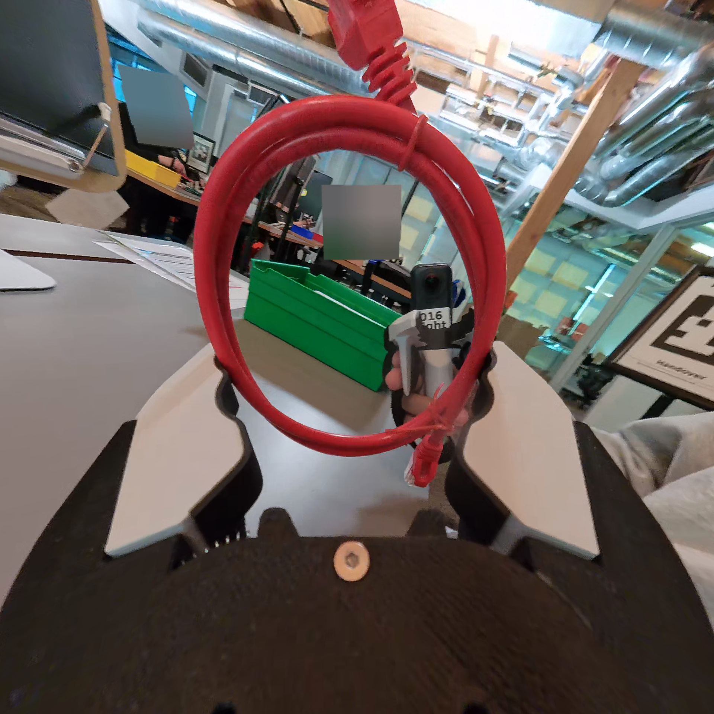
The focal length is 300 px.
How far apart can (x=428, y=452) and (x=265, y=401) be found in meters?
0.08

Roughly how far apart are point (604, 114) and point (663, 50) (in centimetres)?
46.0

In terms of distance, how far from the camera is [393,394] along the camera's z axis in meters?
0.28

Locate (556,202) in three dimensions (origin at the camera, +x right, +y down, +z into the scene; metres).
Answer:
(1.632, -1.265, 2.446)

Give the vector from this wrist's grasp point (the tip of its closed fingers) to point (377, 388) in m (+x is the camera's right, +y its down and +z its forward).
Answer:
(0.034, 0.059, 0.332)

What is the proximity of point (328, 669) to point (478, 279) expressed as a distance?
102mm

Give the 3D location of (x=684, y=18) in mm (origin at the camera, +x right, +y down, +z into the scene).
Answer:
(1896, -1961, 1735)

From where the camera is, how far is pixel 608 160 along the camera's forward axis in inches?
121.74

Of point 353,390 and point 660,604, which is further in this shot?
point 353,390

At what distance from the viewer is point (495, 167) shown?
457.5 cm

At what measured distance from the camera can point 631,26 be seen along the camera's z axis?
5.844 feet

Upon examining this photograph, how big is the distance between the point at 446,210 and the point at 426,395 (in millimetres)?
204

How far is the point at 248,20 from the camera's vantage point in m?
4.20

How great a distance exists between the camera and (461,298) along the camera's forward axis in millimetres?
2128

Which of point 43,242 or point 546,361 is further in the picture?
point 546,361

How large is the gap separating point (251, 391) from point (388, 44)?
0.373 feet

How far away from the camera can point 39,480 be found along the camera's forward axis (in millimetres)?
171

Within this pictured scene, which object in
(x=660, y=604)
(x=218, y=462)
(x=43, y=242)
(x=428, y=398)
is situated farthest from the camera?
(x=43, y=242)

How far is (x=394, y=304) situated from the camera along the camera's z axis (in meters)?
3.01

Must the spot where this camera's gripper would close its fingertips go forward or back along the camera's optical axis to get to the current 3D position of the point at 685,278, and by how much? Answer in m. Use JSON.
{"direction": "forward", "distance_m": 0.564}

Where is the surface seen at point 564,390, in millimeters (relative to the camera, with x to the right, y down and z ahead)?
(3385, 548, 4882)

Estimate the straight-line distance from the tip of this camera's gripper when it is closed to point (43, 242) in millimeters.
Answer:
580

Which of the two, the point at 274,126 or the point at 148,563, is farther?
the point at 274,126

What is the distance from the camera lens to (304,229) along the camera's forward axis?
14.452 ft

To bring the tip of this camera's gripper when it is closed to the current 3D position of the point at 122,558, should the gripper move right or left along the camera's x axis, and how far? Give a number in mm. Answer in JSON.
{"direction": "left", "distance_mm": 41}

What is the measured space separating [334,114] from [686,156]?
12.825ft

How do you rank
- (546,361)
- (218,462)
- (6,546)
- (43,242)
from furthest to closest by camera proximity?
1. (546,361)
2. (43,242)
3. (6,546)
4. (218,462)
